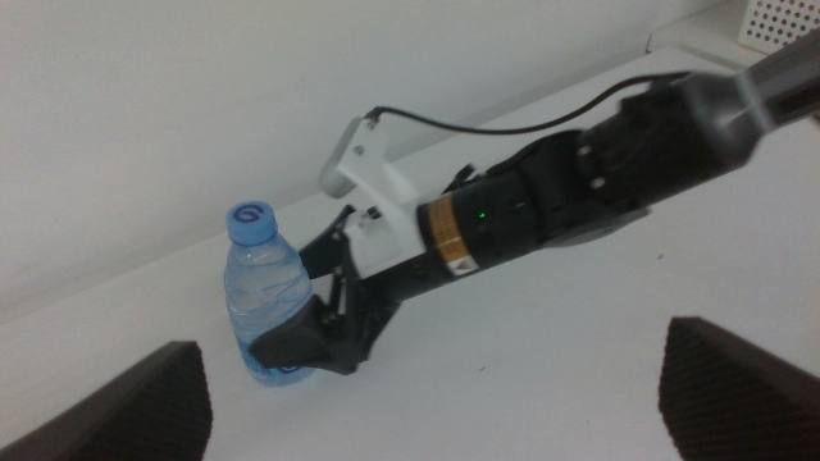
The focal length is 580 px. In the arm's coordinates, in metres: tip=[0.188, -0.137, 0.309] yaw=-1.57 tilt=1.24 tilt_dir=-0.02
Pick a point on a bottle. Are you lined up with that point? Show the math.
Bottle: pixel (263, 288)
Going straight down, the gripper lands: below the image
Offset right in the image: about -0.104 m
Offset up in the image: about 0.220 m
Image right, in the arm's axes = (cos(yaw), sin(yaw)) = (cos(-1.57), sin(-1.57)) = (0.001, -1.000)
Image up, in the arm's axes = (-sin(yaw), cos(yaw)) = (1.000, 0.001)
Move = offset right * image right + offset up * image up = -0.104 * (0.001, -1.000) + 0.220 * (1.000, 0.001) = (0.220, 0.104) m
Goal = tip + move = (0.188, -0.137) + (0.220, 0.104) = (0.408, -0.033) m
Distance to move = sqrt(0.220^2 + 0.104^2) = 0.243 m
Lined up (within 0.02 m)? 0.243 >= 0.02, so no
